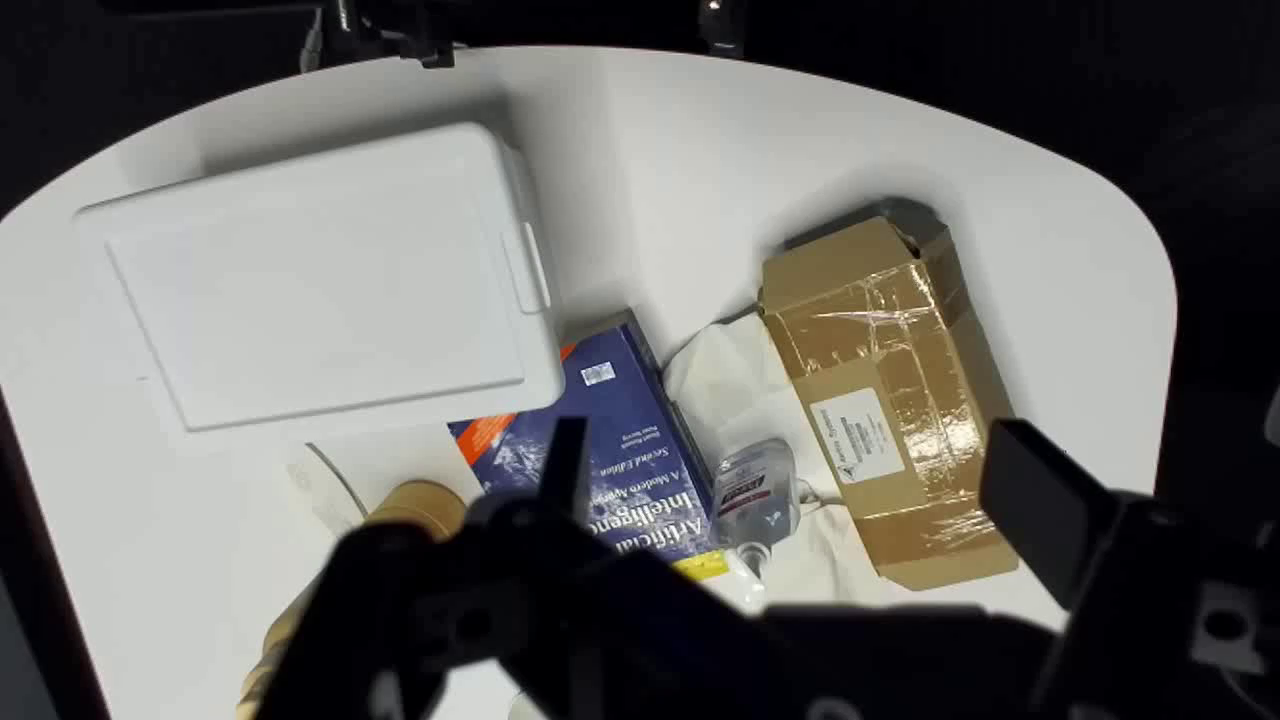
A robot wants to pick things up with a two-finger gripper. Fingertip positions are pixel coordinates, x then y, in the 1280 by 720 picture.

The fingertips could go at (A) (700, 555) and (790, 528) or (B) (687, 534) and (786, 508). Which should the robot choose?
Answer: A

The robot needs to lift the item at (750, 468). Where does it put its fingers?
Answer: [[691, 550], [800, 544]]

